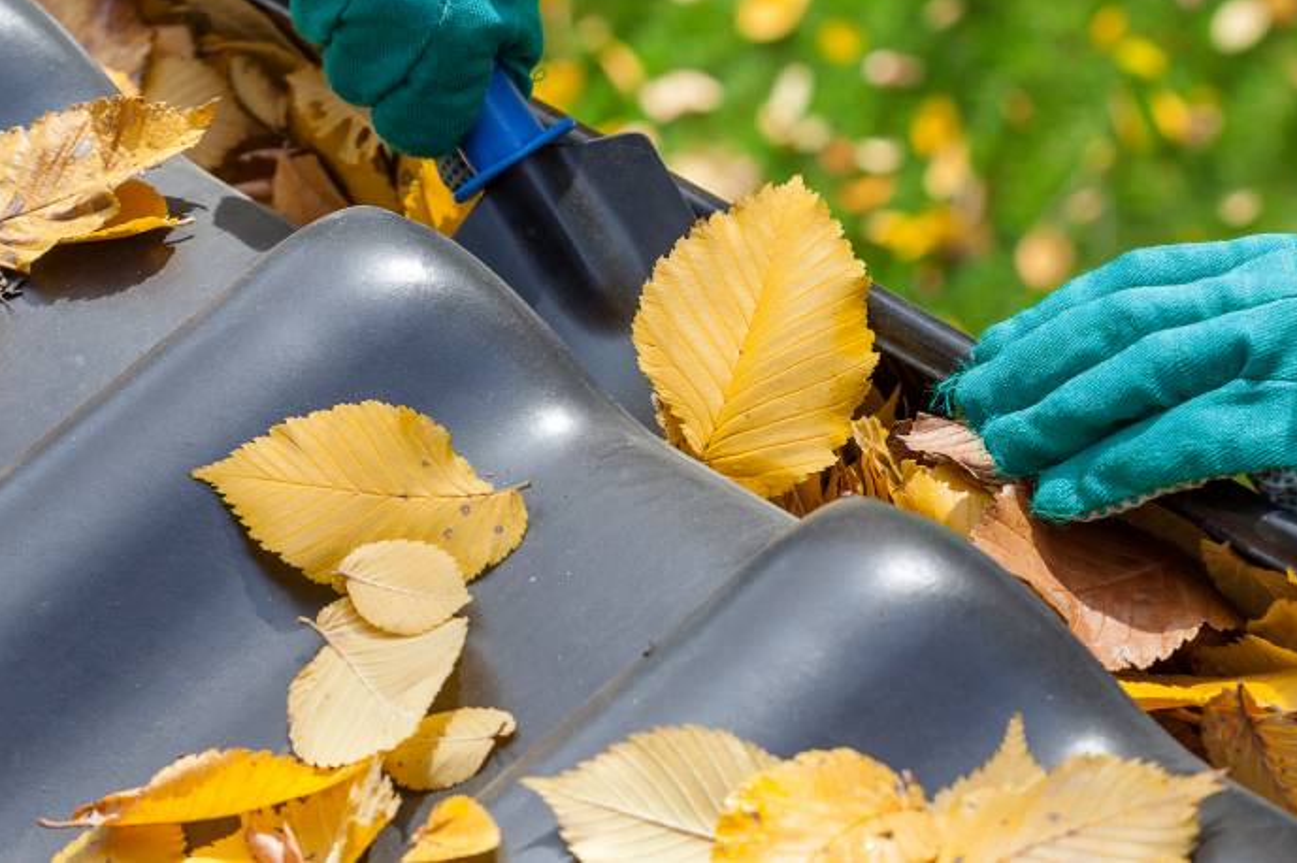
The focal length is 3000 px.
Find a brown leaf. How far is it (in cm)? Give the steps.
Position in the image: (1103, 583)
Opposite edges: (981, 521), (1230, 628)
Size in pixels = √((1230 − 981)² + (628 − 521)²) = 271 px
Real size ≈ 9.1 cm
Distance from the camera = focal length × real size / size in pixels = 3000 × 9.1 / 271 = 100.7 cm
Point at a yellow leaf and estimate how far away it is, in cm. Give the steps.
Position in the image: (362, 490)
Opposite edges: (197, 470), (526, 513)
Size in pixels = √((526 − 197)² + (513 − 470)²) = 332 px
Real size ≈ 10.5 cm
Distance from the camera = focal length × real size / size in pixels = 3000 × 10.5 / 332 = 94.9 cm
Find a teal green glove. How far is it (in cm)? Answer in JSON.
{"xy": [1296, 417], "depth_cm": 101.9}
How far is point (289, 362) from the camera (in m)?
0.958
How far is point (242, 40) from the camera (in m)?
1.211
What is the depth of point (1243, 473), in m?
0.998
